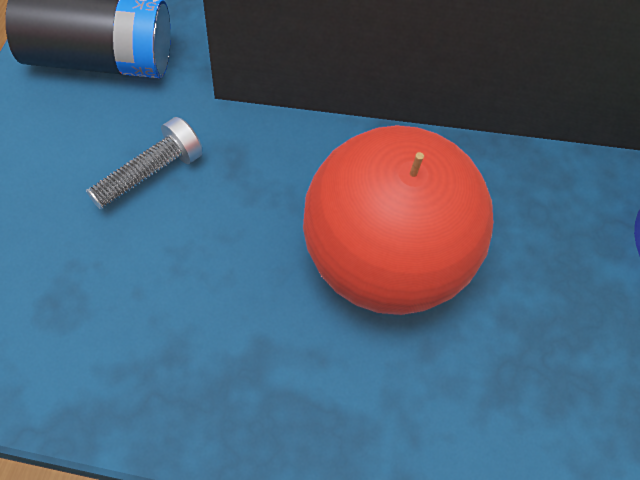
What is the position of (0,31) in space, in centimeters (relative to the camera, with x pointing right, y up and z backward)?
(-64.2, 41.9, -131.3)

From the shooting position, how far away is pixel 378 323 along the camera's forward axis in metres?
0.251

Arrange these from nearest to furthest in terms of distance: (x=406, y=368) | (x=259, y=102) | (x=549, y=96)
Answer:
(x=406, y=368) → (x=549, y=96) → (x=259, y=102)

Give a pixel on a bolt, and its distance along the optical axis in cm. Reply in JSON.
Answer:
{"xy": [149, 162], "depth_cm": 26.1}

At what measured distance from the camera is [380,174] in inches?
8.22

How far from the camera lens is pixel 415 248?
0.204m

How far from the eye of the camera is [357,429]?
232 mm

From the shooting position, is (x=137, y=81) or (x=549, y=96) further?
(x=137, y=81)

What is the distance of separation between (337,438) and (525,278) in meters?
0.100

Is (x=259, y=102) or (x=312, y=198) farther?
(x=259, y=102)

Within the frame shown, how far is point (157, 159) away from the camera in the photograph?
262mm

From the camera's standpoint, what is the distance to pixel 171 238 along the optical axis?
261 mm

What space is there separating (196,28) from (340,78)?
0.084 m

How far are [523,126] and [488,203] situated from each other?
86mm

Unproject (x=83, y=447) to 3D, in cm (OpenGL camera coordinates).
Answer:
(-8.1, -7.1, -22.3)

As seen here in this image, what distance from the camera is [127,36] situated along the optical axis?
0.885 feet

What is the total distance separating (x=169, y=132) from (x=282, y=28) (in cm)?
6.2

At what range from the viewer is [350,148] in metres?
0.221
